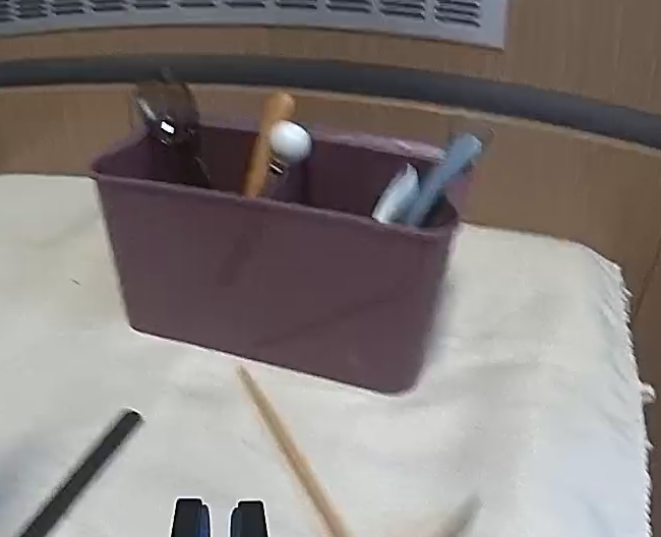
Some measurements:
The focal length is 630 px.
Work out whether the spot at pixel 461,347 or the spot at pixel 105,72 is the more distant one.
The spot at pixel 105,72.

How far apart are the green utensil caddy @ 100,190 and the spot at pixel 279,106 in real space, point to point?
No green utensil caddy visible.

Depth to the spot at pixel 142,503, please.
Roughly 26.0 cm.

